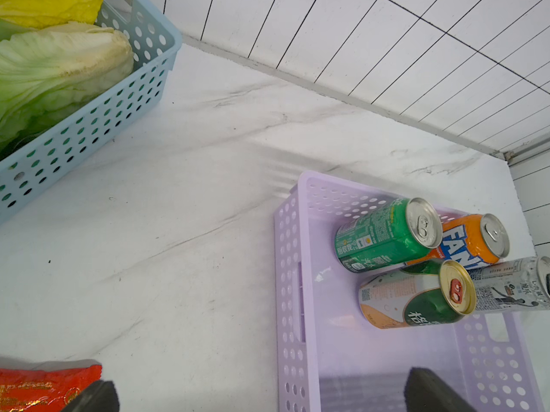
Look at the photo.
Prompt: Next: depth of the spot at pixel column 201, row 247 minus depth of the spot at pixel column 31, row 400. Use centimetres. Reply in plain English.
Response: With the spot at pixel column 31, row 400 set to zero depth, the spot at pixel column 201, row 247 sits at 12.3 centimeters.

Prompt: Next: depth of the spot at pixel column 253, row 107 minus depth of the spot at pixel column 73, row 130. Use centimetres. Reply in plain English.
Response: With the spot at pixel column 73, row 130 set to zero depth, the spot at pixel column 253, row 107 sits at 19.5 centimeters.

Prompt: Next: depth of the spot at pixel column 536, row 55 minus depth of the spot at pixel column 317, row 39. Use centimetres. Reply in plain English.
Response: With the spot at pixel column 317, row 39 set to zero depth, the spot at pixel column 536, row 55 sits at 7.7 centimeters.

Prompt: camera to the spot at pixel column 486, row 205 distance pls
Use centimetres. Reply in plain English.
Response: From the look of it, the spot at pixel column 486, row 205 is 63.5 centimeters from the camera.

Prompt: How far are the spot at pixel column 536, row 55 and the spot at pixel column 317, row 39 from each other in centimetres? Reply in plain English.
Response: The direct distance between the spot at pixel column 536, row 55 and the spot at pixel column 317, row 39 works out to 37.0 centimeters.

